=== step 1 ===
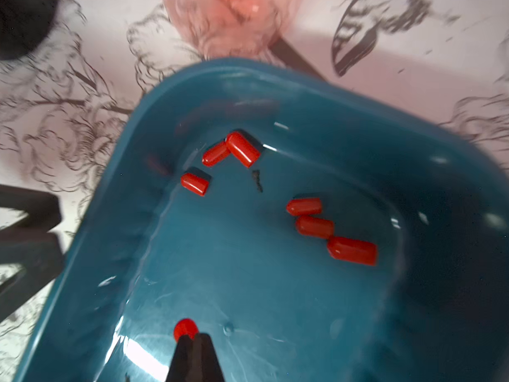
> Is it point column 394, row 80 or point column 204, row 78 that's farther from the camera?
point column 394, row 80
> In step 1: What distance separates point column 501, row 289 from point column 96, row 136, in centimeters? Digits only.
22.4
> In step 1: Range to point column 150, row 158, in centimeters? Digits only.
14.2
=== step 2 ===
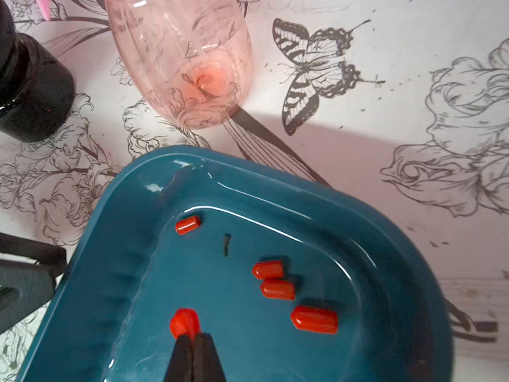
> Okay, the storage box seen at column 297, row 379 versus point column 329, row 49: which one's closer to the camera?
storage box seen at column 297, row 379
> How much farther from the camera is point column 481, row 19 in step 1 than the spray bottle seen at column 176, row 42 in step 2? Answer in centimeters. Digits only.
3.7
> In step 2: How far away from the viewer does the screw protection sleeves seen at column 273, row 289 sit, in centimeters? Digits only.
17.4
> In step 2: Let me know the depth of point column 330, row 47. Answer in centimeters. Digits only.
22.3
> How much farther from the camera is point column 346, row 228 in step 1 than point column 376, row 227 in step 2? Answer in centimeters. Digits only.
5.3
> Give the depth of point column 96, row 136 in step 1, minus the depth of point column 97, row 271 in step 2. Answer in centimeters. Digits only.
3.3
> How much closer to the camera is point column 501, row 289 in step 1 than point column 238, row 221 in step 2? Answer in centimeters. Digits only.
7.3
